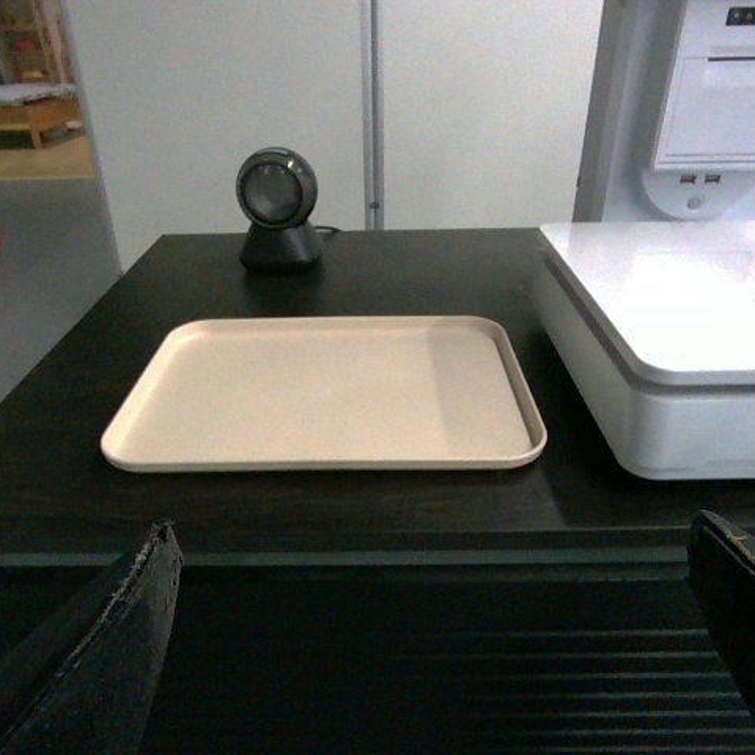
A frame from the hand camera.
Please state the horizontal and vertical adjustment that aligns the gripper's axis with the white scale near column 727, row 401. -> right by 19 centimeters; down by 11 centimeters
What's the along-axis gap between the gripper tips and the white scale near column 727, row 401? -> about 22 centimeters
